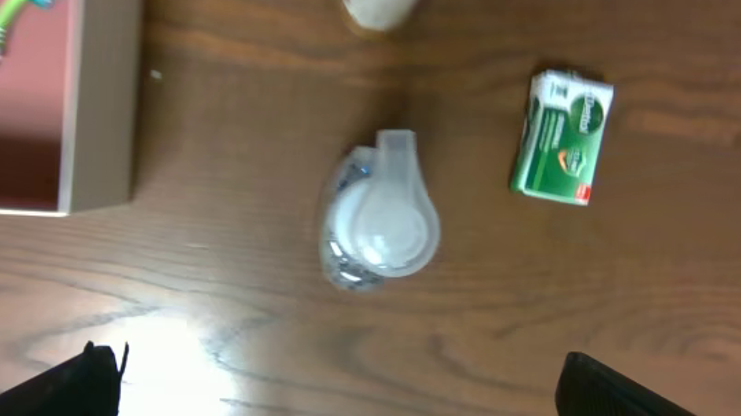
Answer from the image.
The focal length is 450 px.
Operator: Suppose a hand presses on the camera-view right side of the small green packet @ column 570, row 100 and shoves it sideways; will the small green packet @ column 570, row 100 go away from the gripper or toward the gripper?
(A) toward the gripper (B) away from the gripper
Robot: (A)
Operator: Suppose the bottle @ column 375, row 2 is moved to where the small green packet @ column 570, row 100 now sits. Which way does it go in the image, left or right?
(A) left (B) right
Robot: (B)
